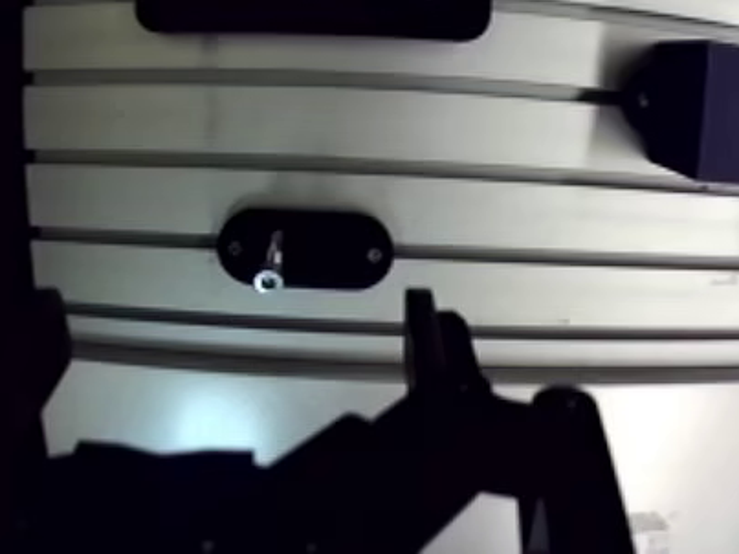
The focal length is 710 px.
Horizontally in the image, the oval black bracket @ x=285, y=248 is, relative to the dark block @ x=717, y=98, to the left.
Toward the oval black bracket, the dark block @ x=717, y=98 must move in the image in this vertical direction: down.
